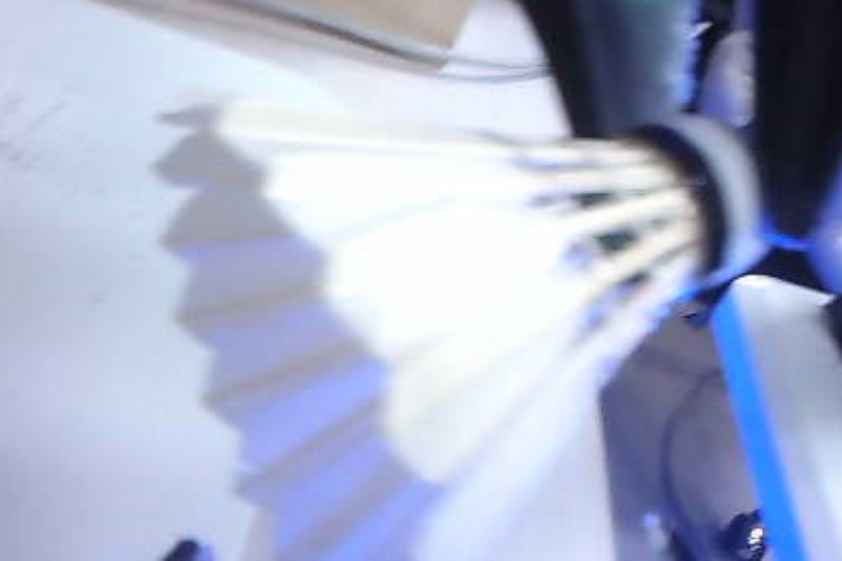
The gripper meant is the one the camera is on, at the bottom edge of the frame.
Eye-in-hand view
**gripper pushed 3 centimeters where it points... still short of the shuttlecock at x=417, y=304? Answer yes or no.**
No.

